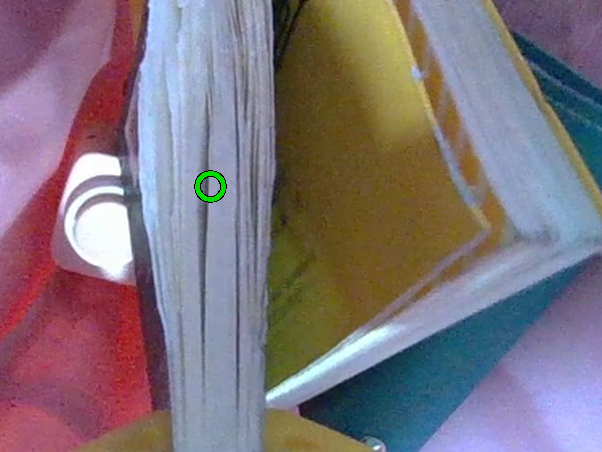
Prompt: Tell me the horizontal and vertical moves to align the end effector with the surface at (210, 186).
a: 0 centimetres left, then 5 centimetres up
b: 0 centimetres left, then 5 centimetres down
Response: a: 0 centimetres left, then 5 centimetres up

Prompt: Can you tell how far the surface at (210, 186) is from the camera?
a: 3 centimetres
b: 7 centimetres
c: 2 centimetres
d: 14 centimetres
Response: b: 7 centimetres

